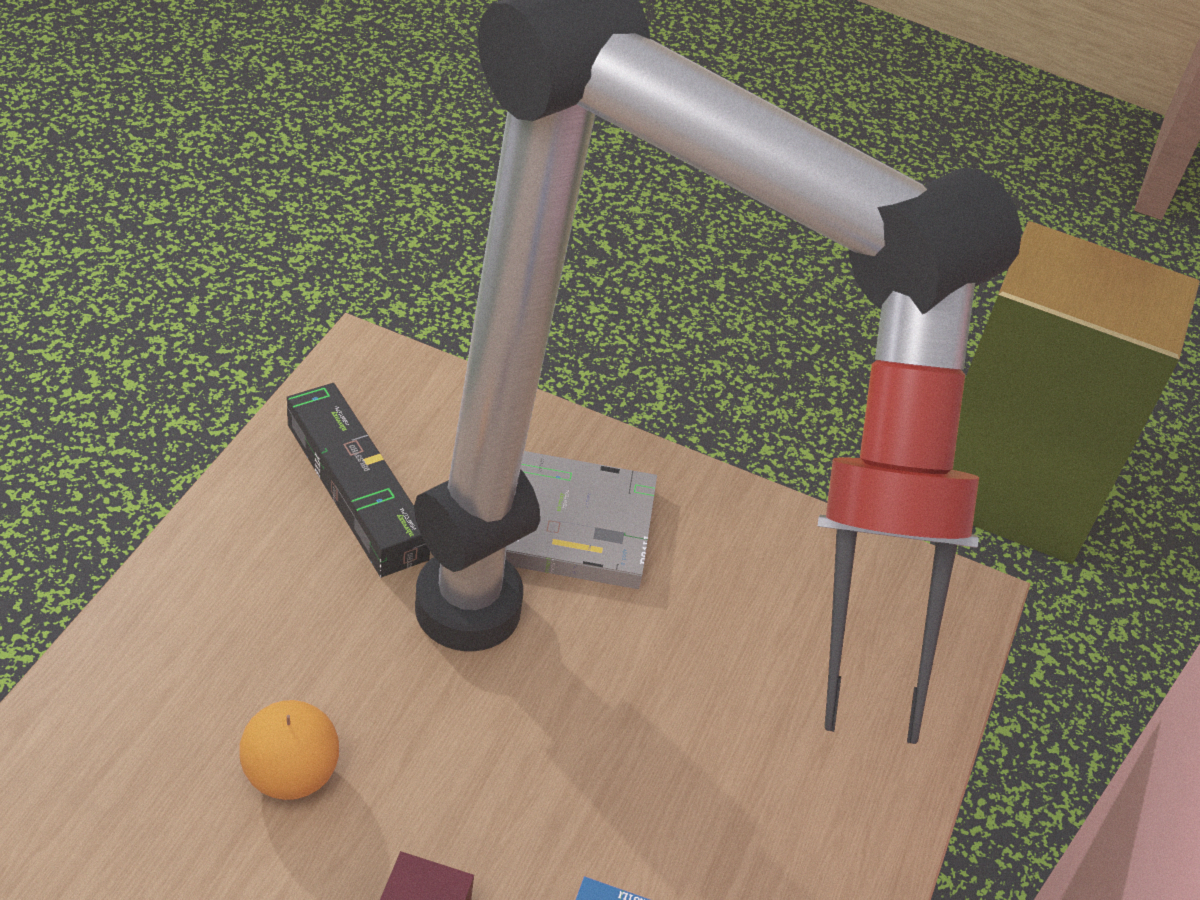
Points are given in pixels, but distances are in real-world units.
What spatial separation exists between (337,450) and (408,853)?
0.37 meters

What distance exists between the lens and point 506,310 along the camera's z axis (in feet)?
3.38

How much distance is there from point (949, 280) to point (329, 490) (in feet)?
2.22

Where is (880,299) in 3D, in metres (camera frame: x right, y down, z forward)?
(0.161, -0.086, 0.913)

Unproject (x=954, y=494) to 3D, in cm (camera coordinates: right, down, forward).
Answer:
(19.8, 2.5, 88.9)

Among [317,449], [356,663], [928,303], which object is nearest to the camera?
[928,303]

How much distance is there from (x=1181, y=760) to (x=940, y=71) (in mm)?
2277

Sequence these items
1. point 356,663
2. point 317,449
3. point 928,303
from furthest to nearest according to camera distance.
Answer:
point 317,449
point 356,663
point 928,303

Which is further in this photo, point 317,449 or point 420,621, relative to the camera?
point 317,449

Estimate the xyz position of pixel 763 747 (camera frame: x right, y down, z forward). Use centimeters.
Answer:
(13.0, 23.6, 126.2)

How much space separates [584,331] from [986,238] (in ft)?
5.71

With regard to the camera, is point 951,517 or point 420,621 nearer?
point 951,517

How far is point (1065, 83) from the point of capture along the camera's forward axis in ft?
10.91

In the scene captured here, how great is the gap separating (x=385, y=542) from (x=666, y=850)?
34.1 cm

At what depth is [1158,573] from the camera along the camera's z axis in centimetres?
238.9

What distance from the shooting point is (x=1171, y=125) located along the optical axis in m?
2.91

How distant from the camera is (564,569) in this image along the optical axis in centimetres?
135.2

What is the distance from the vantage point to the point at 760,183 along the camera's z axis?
89.2 cm

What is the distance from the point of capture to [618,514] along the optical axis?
1.39 metres

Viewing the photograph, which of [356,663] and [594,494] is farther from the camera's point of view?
[594,494]

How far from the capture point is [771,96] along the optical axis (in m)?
3.16

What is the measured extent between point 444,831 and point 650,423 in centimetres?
135.8

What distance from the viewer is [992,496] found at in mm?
2354
